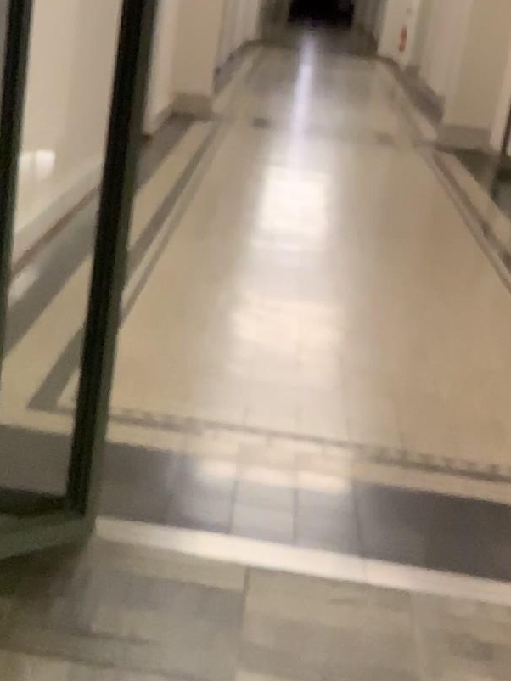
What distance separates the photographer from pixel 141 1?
354 cm

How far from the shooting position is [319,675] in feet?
10.9

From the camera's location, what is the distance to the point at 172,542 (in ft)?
12.9

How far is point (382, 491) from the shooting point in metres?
4.59

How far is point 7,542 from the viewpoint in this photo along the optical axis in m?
3.64

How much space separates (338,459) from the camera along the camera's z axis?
4796mm
